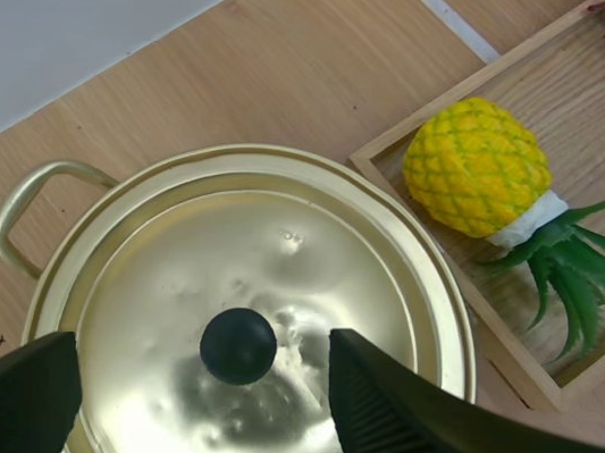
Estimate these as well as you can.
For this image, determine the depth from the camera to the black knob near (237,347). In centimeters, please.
14.1 centimeters or so.
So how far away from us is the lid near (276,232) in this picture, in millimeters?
184 millimeters, roughly.
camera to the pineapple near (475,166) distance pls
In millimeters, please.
Looks like 195 millimeters.
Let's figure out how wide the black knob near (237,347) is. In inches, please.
About 0.9 inches.
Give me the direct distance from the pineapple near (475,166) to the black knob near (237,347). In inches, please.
About 5.3 inches.
